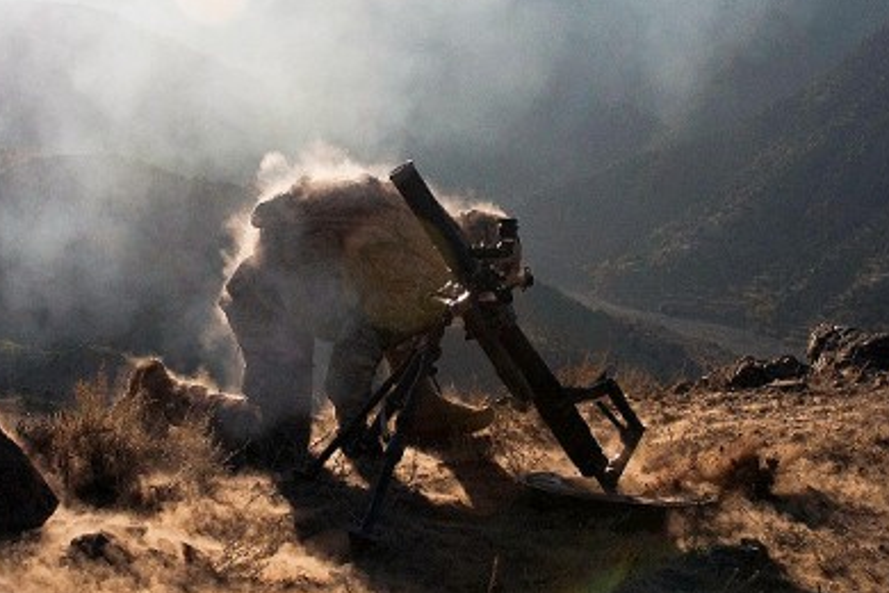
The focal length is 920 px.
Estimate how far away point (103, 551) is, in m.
3.619
